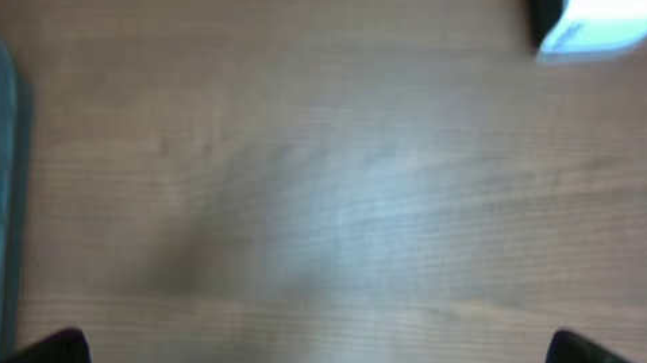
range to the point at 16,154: 0.332 metres.
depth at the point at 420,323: 0.345 metres.
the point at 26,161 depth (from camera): 0.337 metres.
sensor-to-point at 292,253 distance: 0.345 metres.
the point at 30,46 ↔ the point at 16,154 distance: 0.091 metres.
